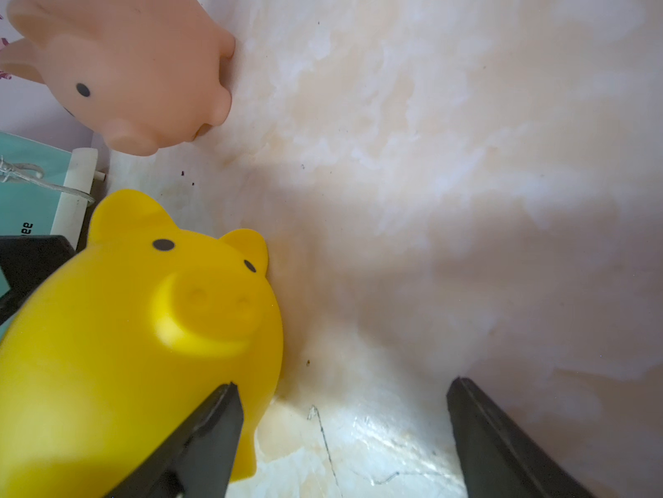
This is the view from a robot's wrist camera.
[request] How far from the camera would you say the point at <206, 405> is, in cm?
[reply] 8.5cm.
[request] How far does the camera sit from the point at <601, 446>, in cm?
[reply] 7.7cm.
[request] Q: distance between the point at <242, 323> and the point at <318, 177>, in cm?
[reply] 8.3cm.
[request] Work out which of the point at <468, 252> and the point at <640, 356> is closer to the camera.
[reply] The point at <640, 356>.
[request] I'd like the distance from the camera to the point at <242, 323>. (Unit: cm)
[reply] 11.5cm.
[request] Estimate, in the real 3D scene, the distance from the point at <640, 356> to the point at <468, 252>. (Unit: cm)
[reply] 5.2cm.
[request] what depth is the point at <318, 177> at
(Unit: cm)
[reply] 15.6cm.
